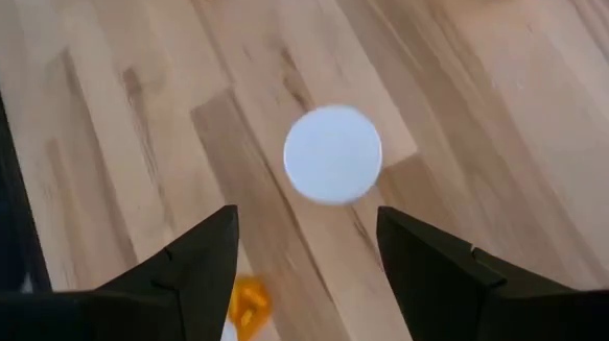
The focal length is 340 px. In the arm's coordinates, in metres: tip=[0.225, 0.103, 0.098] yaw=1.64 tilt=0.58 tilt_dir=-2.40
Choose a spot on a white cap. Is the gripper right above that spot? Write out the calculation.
White cap: at (334, 152)
Where the gripper would land: (342, 210)
Offset right in the image ≈ -0.002 m
Offset up in the image ≈ 0.026 m
Image right, in the arm's axes = (cos(yaw), sin(yaw)) = (cos(1.64), sin(1.64)) = (-0.069, 0.998)
Image up, in the arm's axes = (-sin(yaw), cos(yaw)) = (-0.998, -0.069)
Move = offset right × image right + offset up × image up = -0.002 × (-0.069, 0.998) + 0.026 × (-0.998, -0.069) = (-0.026, -0.004) m
Goal = tip + move = (0.225, 0.103) + (-0.026, -0.004) = (0.199, 0.099) m
Length of the move = √((-0.026)² + (-0.004)²) = 0.026 m
Lined up (within 0.02 m)? 0.026 ≥ 0.02, so no
